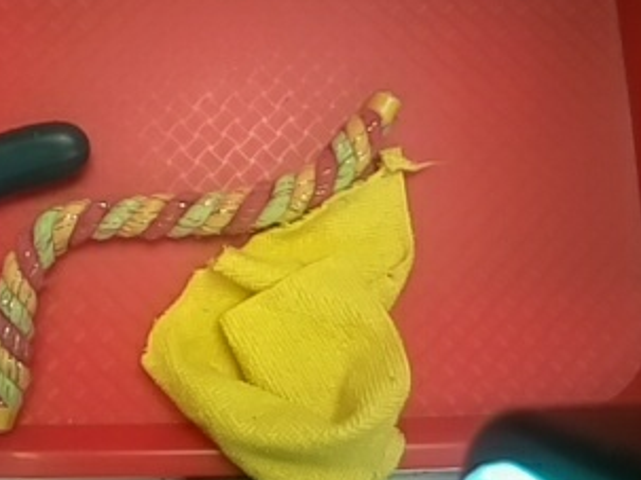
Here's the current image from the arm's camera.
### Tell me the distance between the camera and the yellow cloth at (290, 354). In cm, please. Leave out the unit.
26.1

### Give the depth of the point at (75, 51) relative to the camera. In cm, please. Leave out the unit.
28.0

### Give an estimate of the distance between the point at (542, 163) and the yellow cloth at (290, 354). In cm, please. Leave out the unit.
13.5

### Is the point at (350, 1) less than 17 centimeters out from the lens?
No.

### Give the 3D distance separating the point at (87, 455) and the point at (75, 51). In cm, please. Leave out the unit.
16.4

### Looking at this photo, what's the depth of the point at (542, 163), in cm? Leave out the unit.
30.6

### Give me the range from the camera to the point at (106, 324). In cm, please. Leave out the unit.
27.0

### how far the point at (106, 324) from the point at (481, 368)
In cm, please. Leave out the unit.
15.2

